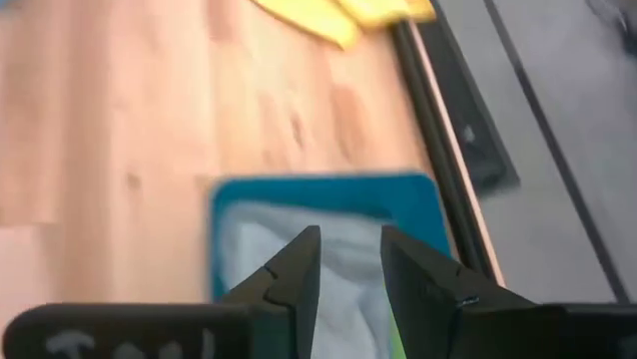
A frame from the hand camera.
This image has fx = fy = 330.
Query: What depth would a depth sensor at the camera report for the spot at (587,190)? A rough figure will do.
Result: 1592 mm
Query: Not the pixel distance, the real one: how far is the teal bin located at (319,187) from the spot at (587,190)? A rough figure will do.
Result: 1883 mm
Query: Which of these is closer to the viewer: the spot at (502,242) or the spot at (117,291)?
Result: the spot at (117,291)
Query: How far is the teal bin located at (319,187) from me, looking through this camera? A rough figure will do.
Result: 267 mm
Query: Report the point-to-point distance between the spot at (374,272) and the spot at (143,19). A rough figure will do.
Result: 342 mm
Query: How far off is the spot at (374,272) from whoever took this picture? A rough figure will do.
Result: 268 mm
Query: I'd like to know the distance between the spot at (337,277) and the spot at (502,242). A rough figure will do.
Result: 1356 mm
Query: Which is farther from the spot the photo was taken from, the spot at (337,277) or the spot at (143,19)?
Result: the spot at (143,19)
